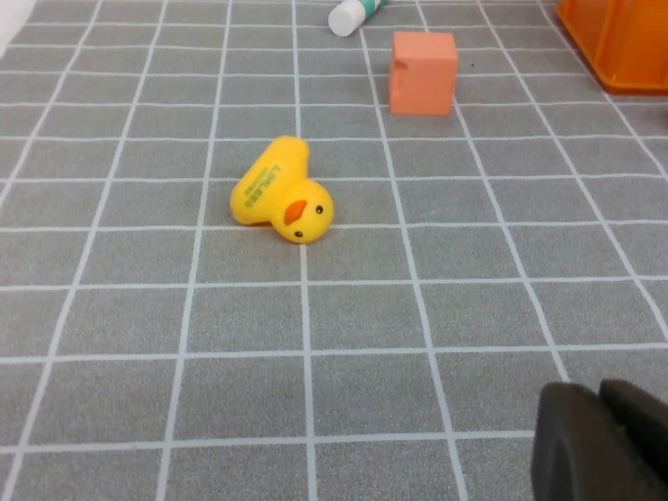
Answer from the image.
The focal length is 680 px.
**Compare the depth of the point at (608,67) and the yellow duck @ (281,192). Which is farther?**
point at (608,67)

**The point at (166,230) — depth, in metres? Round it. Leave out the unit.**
0.33

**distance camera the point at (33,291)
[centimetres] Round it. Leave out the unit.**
29

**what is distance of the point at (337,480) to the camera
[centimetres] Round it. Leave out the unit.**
23

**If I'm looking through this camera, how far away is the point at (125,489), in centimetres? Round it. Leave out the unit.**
22

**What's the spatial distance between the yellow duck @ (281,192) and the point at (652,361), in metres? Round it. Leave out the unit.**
0.17

